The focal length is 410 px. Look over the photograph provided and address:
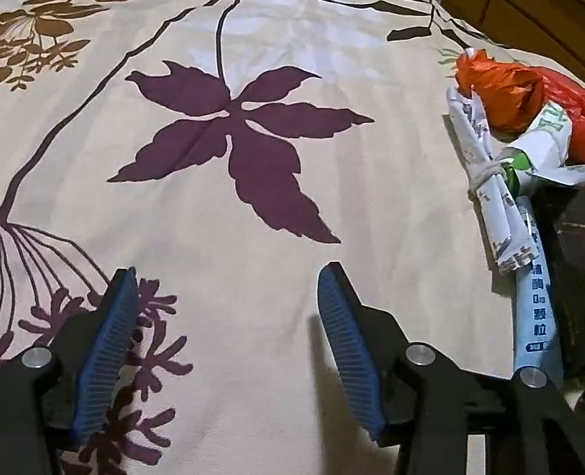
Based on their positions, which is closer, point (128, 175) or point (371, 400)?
point (371, 400)

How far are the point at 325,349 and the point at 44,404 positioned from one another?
92mm

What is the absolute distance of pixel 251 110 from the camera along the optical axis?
0.656 ft

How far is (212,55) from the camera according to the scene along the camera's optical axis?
0.747 ft

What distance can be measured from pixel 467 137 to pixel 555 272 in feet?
0.273

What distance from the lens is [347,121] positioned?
8.04 inches

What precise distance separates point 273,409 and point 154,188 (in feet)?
0.330

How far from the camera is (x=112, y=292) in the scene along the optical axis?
0.336 ft

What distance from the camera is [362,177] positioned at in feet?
0.600

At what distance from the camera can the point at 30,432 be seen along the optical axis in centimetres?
5.4

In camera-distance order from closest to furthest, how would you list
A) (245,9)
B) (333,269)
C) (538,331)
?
(333,269), (538,331), (245,9)

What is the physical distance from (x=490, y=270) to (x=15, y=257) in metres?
0.196

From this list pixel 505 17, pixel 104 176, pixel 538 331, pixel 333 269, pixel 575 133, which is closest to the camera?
pixel 333 269

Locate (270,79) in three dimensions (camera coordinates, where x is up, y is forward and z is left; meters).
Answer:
(0.089, 0.218, 0.011)

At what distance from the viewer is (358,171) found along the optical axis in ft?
0.606

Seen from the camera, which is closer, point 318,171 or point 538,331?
point 538,331

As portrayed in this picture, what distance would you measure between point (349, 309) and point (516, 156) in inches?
5.12

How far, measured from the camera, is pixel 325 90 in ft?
0.713

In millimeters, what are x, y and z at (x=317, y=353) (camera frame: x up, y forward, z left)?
(-39, 134, -9)

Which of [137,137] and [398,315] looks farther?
[137,137]

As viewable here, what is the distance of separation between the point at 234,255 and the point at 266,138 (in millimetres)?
67

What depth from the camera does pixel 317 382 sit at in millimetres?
128

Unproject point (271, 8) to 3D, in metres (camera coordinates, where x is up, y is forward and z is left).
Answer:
(0.192, 0.304, 0.013)
